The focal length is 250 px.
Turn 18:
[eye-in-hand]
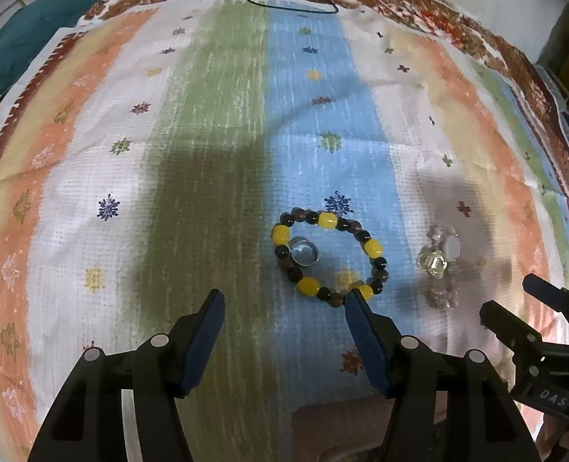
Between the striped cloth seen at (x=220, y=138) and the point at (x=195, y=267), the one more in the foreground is the point at (x=195, y=267).
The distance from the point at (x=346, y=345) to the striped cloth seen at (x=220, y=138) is 18.8 centimetres.
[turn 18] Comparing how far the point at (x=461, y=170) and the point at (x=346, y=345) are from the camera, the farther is the point at (x=461, y=170).
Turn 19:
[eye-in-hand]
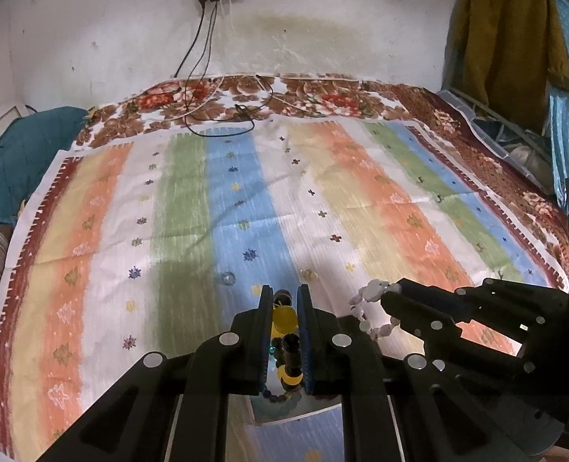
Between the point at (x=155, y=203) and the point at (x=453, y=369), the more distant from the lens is the point at (x=155, y=203).
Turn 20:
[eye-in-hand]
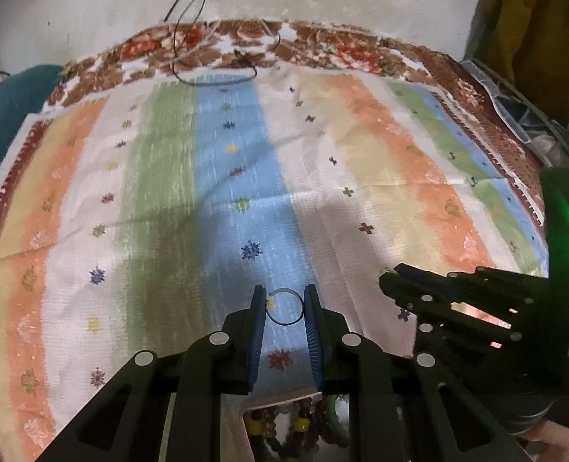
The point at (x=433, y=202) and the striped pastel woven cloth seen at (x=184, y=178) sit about 36.9 centimetres from each other.
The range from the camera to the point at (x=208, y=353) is 6.9 centimetres.
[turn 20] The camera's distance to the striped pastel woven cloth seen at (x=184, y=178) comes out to 30.2 centimetres.
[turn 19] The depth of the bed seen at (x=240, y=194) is 45.7 centimetres.
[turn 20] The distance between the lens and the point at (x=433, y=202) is 33.6 centimetres.
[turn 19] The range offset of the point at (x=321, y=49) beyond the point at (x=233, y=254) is 42.5 centimetres.
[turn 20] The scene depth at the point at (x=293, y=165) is 32.6 centimetres.
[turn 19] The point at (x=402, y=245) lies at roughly 40.0 centimetres from the camera.
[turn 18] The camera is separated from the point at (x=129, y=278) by 14.3 centimetres.
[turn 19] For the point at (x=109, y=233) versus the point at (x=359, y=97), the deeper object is the point at (x=359, y=97).
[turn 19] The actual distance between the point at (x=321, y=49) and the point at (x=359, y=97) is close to 26.1 centimetres.
